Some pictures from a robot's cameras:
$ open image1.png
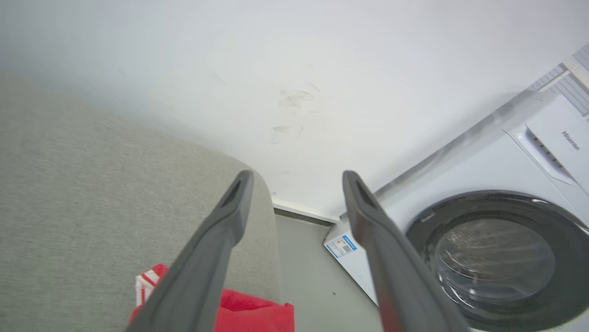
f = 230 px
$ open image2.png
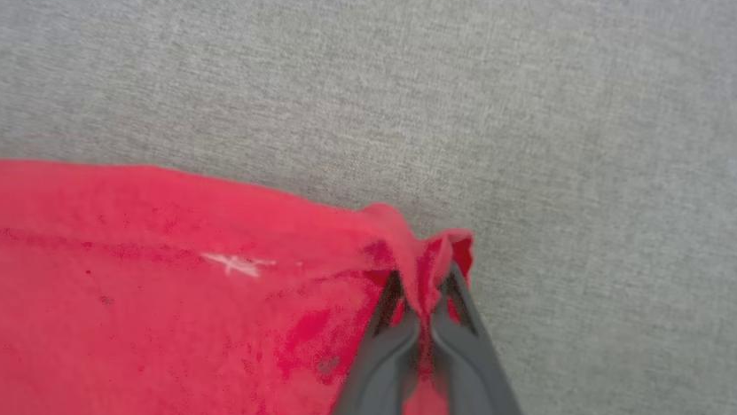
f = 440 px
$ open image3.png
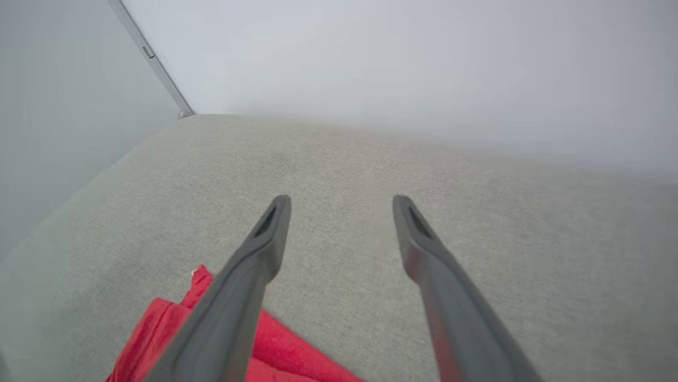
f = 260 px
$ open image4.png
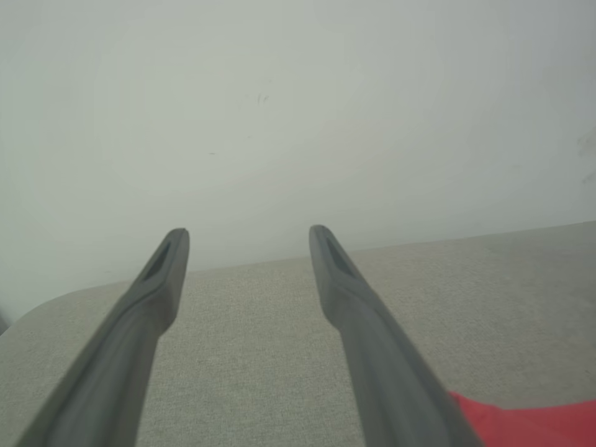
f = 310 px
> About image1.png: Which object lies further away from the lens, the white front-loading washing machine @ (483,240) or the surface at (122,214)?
the white front-loading washing machine @ (483,240)
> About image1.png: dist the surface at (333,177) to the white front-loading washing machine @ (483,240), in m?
about 0.478 metres
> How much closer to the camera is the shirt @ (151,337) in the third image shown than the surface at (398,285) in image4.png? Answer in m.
0.190 metres
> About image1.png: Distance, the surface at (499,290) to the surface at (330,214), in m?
about 0.594 metres
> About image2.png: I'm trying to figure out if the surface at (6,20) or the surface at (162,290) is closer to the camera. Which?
the surface at (162,290)
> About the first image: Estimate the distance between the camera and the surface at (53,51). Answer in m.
about 0.401 metres
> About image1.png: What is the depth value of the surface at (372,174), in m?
about 0.844 metres
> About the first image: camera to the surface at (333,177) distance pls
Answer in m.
about 0.822 metres
